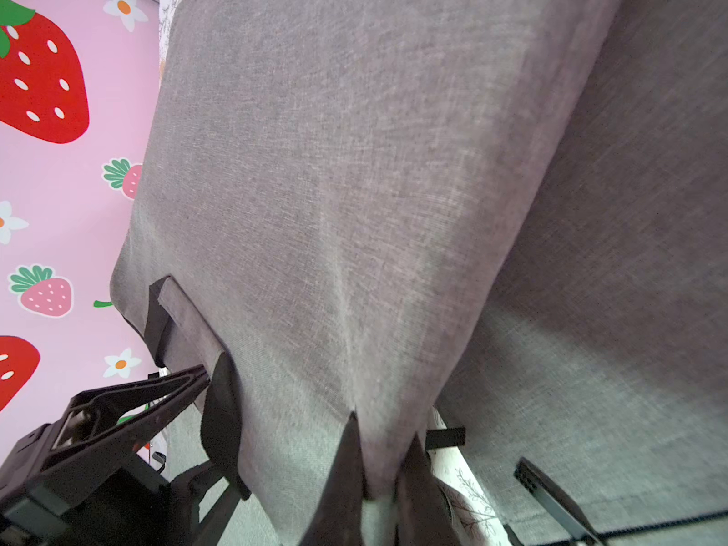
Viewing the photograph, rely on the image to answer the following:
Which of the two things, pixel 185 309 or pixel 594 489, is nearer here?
pixel 594 489

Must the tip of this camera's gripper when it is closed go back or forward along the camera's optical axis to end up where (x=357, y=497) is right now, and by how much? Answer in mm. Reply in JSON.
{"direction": "back", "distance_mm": 26}

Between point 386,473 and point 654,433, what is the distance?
0.301 ft

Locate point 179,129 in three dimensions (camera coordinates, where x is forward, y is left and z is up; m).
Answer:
(0.228, 0.134, 0.098)

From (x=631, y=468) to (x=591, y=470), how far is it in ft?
0.043

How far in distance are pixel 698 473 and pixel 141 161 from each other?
0.815 metres

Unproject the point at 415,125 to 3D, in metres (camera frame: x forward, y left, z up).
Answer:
(0.077, -0.013, 0.035)

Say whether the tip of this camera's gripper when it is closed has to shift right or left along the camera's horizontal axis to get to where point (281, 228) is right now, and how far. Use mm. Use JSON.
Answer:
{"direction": "left", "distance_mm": 39}

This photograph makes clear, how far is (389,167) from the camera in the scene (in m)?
0.082

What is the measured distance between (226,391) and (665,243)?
7.74 inches

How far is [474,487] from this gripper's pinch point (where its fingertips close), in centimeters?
12.7

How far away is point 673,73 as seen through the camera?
0.088m

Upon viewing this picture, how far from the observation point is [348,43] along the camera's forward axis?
0.319 feet

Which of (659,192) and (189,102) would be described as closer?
(659,192)

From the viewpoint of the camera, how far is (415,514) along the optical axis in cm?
6.4

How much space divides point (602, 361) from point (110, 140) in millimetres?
786

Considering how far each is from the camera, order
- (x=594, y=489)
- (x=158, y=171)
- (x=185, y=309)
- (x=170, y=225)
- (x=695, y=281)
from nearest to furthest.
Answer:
(x=695, y=281)
(x=594, y=489)
(x=185, y=309)
(x=170, y=225)
(x=158, y=171)

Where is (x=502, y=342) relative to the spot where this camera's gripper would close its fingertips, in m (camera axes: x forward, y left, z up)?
(0.035, -0.055, 0.021)

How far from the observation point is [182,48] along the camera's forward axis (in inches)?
9.18

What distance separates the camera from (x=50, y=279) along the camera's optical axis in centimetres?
57.7

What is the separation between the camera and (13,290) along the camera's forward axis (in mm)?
549

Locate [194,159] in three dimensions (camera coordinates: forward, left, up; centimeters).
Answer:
(20.3, 11.0, 6.9)

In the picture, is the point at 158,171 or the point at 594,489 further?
the point at 158,171

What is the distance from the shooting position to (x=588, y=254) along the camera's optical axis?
0.106 meters

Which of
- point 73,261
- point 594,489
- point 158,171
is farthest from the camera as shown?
point 73,261

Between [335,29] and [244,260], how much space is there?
99mm

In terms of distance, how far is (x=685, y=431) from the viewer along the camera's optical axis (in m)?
0.092
